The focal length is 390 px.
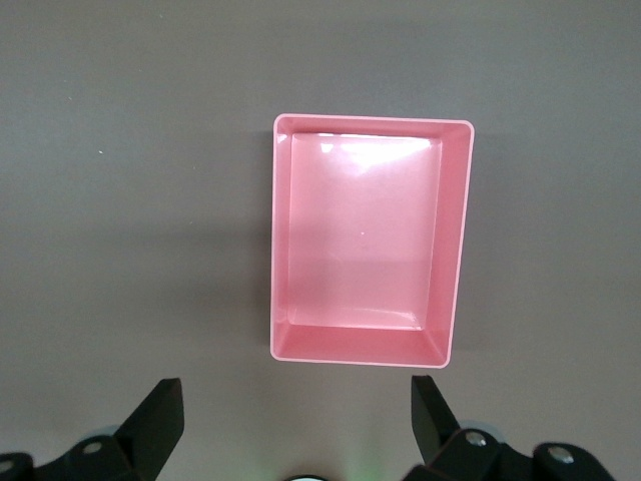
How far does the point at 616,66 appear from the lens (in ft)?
1.75

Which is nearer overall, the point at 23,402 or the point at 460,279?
the point at 460,279

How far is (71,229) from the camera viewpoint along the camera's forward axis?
0.60 metres

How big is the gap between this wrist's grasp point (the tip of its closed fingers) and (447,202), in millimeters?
431

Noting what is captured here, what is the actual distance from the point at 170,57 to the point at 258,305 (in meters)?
0.39

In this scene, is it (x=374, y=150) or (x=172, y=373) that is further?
(x=172, y=373)

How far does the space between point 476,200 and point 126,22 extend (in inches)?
22.25

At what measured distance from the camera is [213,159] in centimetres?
57.6

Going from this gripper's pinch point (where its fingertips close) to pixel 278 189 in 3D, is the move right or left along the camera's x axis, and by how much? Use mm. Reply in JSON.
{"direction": "left", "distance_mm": 46}

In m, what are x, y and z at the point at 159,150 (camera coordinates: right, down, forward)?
(-0.243, -0.136, 0.576)

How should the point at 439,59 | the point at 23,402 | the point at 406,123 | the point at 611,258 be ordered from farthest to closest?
the point at 23,402
the point at 611,258
the point at 439,59
the point at 406,123

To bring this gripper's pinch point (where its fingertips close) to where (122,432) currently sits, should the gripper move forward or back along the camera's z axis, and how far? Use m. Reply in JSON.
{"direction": "back", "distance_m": 0.050}

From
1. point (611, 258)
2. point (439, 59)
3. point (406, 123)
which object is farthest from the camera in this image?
point (611, 258)

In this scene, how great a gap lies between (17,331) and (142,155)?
0.37 metres

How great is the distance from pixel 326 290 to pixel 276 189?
0.636ft

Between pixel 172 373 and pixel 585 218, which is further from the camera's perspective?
pixel 172 373

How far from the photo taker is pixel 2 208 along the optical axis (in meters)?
0.60

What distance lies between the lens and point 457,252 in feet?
1.64

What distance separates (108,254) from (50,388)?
10.55 inches

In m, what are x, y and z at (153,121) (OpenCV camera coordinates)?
(-0.249, -0.178, 0.569)

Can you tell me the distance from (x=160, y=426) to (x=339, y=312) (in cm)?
49.5

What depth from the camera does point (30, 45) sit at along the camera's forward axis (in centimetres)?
55.5

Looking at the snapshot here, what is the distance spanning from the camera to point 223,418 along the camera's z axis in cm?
65.4

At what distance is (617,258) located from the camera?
0.58 meters

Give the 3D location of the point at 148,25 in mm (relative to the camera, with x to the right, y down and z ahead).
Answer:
(-247, -307, 544)

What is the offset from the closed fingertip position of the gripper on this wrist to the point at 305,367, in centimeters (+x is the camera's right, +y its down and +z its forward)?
(-1.7, 14.4, 46.7)

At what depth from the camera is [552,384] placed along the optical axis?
62.3 cm
